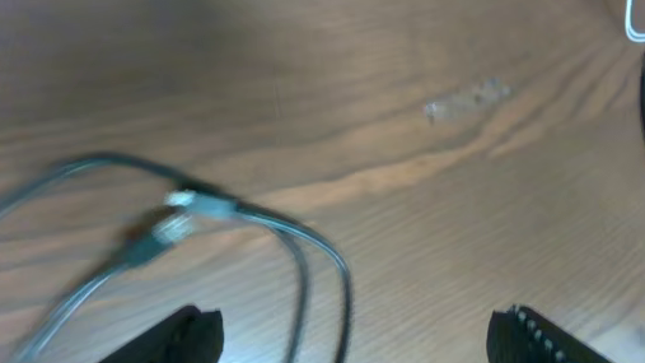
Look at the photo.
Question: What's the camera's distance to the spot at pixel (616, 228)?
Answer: 13.0 inches

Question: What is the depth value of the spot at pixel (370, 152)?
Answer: 10.2 inches

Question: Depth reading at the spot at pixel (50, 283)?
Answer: 7.8 inches

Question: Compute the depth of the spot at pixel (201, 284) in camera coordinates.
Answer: 8.6 inches

